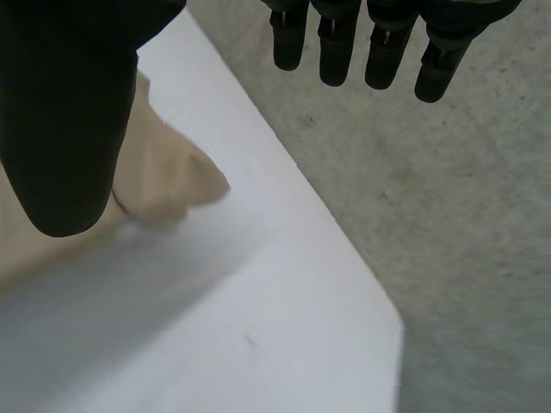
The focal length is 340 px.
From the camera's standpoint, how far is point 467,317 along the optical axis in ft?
2.076

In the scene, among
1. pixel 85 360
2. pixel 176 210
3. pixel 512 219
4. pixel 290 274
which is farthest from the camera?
pixel 512 219

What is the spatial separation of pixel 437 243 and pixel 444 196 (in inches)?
3.56

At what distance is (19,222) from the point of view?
0.241 m

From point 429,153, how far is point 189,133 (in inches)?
15.89

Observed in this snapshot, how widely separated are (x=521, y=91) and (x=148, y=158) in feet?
1.783

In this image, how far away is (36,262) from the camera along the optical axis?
0.242 metres

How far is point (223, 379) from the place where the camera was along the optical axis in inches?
11.98

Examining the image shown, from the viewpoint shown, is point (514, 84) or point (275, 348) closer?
point (275, 348)

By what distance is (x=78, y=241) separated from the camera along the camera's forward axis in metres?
0.272

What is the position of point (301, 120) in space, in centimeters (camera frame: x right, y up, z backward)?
(5.7, 16.2, -66.6)

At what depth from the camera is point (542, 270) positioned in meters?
0.558

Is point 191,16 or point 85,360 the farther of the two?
point 191,16

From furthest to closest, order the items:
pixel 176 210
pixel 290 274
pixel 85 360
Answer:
pixel 290 274 → pixel 176 210 → pixel 85 360

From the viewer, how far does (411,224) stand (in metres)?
0.630

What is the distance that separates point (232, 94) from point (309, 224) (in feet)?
0.934

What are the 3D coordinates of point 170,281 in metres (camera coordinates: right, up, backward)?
(-0.095, -0.073, -0.314)

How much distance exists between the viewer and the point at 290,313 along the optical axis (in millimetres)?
424

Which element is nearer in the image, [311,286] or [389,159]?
[311,286]

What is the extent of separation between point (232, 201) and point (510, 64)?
0.464 m

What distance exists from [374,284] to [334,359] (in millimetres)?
258

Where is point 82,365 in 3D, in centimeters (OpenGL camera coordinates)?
(-13.0, -11.1, -23.0)

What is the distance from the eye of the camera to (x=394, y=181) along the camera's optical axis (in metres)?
0.623
